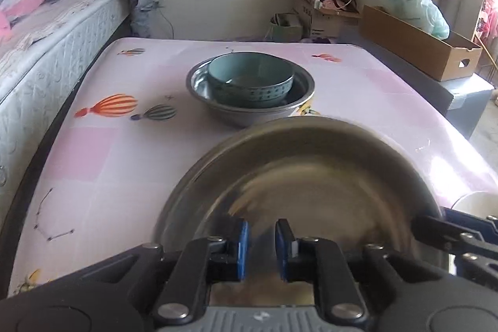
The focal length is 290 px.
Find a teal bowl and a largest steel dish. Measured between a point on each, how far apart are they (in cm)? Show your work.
Teal bowl: pixel (256, 73), depth ≈ 41.4 cm
Largest steel dish: pixel (327, 174), depth ≈ 18.8 cm
Offset across the image ≈ 14.0 cm
Depth offset = 41.4 − 18.8 = 22.6 cm
Distance = √(offset across the image² + depth offset²) = √(14.0² + 22.6²) = 26.6 cm
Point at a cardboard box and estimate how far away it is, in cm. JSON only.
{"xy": [454, 57], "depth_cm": 71.1}
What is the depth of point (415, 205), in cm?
17.6
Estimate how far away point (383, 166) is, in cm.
18.4
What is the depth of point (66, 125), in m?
0.355
